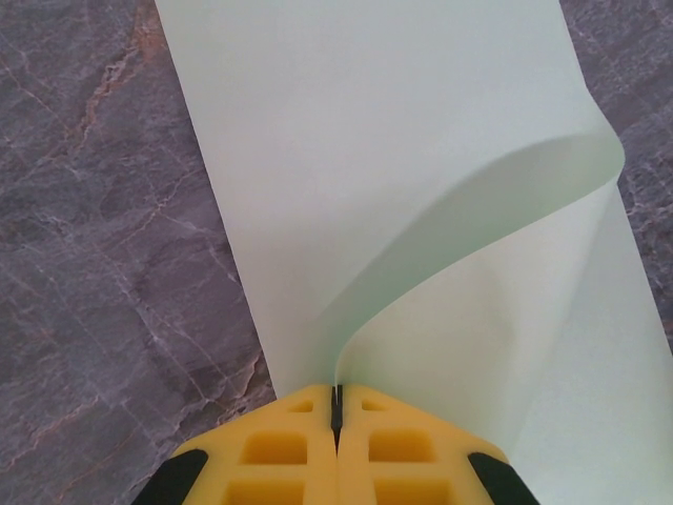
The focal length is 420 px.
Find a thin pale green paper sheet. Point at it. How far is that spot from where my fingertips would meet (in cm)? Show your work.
Where the fingertips would meet: pixel (336, 406), depth: about 9.4 cm
Thin pale green paper sheet: pixel (412, 158), depth: about 9.8 cm
Forward = object depth - fingertip depth = 9.8 - 9.4 = 0.4 cm
Right of the fingertips: about 1.8 cm
Down from the fingertips: about -5.7 cm
Straight-line distance = sqrt(forward^2 + right^2 + down^2) = sqrt(0.4^2 + 1.8^2 + (-5.7)^2) = 6.0 cm
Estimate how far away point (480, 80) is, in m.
0.100
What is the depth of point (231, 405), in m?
0.094
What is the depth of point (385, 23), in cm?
9.8
